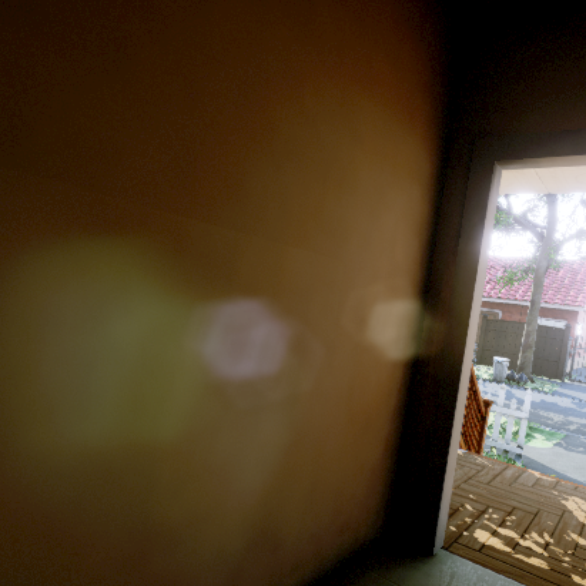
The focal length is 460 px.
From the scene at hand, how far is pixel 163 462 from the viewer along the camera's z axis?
1.25 meters

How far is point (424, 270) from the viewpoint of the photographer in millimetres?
2411

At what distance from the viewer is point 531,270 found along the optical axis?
73.0ft

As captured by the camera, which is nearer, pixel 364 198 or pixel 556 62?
pixel 364 198

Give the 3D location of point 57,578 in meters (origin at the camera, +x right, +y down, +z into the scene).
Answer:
(-0.54, 0.67, 1.06)

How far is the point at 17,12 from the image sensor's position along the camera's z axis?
0.94 meters

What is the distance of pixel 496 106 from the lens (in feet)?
7.73

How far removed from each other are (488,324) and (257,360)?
22.9 metres

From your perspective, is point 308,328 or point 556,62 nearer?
point 308,328

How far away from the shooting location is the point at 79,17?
40.3 inches

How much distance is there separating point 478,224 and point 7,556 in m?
2.27

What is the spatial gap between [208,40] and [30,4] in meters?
0.43

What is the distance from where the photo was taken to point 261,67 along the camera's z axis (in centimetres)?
141

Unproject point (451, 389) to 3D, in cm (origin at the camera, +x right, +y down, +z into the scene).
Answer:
(85, 52, 233)

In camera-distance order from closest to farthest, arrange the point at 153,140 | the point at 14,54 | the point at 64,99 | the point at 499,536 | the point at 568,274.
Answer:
the point at 14,54 → the point at 64,99 → the point at 153,140 → the point at 499,536 → the point at 568,274

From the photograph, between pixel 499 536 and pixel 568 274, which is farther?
pixel 568 274

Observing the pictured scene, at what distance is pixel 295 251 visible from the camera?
160cm

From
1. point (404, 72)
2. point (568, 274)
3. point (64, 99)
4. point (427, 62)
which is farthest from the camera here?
point (568, 274)

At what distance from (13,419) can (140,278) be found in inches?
15.9

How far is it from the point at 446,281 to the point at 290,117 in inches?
52.4

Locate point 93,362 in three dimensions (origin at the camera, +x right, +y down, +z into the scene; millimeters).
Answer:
(-455, 166, 1089)

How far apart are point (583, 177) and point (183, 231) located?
4.43 metres

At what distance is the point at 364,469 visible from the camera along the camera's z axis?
2.13 m
